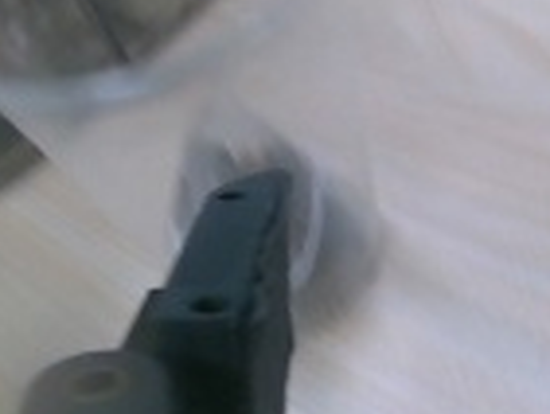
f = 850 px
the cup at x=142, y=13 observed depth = 0.246 m
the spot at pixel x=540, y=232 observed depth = 0.190 m
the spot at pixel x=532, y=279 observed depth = 0.184 m
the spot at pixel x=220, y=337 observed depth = 0.075 m
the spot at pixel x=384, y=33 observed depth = 0.239 m
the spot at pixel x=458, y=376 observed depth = 0.176 m
